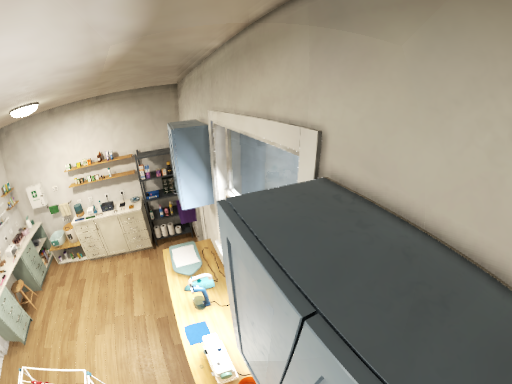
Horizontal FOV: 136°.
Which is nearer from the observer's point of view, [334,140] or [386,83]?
[386,83]

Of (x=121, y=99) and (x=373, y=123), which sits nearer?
(x=373, y=123)

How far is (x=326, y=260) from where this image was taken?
25.2 centimetres

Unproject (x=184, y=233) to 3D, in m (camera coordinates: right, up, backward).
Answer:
(-1.296, -0.752, -3.717)

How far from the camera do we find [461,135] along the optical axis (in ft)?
0.68

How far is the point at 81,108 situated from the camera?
244.9 centimetres

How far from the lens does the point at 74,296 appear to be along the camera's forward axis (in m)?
2.21

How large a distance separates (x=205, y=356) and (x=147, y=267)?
7.745 ft

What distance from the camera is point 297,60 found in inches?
19.96

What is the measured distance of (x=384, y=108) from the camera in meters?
0.33

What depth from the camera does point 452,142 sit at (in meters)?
0.22

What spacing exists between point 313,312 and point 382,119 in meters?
0.34

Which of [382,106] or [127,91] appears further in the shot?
[127,91]

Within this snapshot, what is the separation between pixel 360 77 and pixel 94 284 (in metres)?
3.90

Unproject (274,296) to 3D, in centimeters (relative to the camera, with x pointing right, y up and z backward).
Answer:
(2.2, -12.2, -23.2)

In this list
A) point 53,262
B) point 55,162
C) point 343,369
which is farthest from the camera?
point 53,262

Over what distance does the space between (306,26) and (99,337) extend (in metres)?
3.34

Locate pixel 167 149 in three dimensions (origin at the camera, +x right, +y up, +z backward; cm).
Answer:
(-143.4, 68.9, -325.3)

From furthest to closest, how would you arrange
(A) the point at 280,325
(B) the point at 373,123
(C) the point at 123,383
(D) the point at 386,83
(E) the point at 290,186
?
(C) the point at 123,383 → (E) the point at 290,186 → (B) the point at 373,123 → (D) the point at 386,83 → (A) the point at 280,325

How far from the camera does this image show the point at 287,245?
0.28 m

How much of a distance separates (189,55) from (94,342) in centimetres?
320.6

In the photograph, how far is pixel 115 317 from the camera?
6.869ft

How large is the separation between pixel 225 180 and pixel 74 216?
345.1cm
